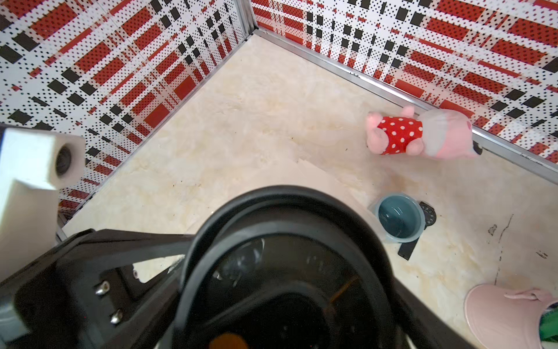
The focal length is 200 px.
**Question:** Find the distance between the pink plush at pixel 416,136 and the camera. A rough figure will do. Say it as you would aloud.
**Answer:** three hundred seventy-four millimetres

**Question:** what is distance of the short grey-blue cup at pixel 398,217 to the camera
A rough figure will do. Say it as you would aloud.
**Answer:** three hundred seventy-three millimetres

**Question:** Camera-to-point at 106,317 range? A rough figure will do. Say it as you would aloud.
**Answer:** one hundred twenty-two millimetres

